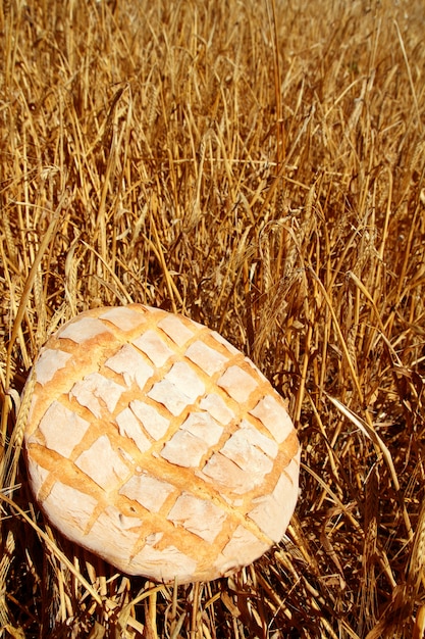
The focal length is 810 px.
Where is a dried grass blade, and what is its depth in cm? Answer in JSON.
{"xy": [383, 451], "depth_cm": 81.0}
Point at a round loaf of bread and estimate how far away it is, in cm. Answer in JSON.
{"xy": [159, 445], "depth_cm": 78.5}
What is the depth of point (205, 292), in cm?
102.9
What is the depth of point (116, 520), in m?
0.758
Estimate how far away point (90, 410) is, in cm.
78.3
